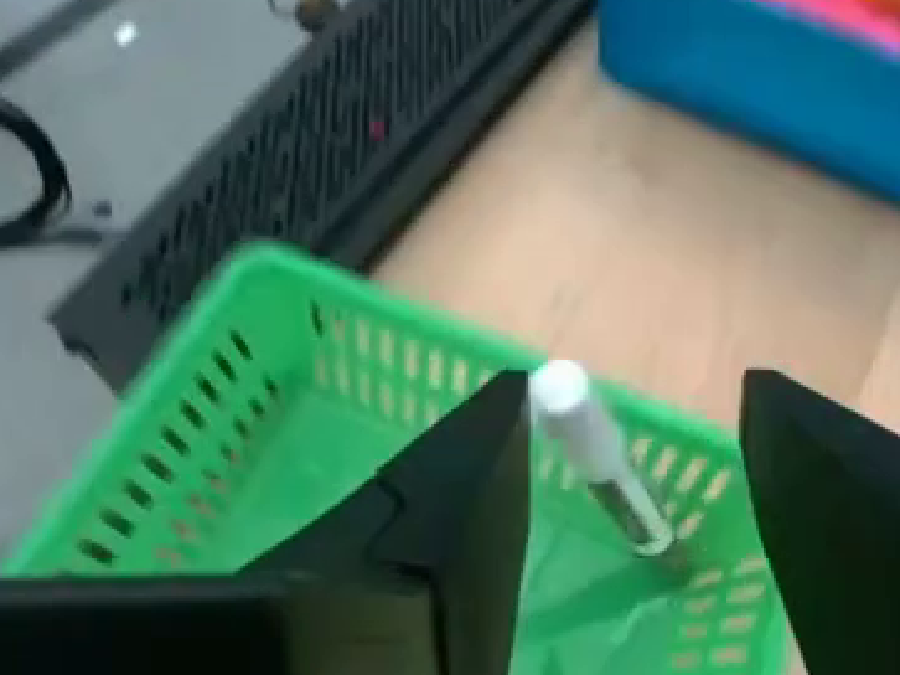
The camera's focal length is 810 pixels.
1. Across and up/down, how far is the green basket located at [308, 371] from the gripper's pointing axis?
Left by 0.080 metres; down by 0.052 metres.
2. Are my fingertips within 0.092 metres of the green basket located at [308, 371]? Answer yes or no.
No.
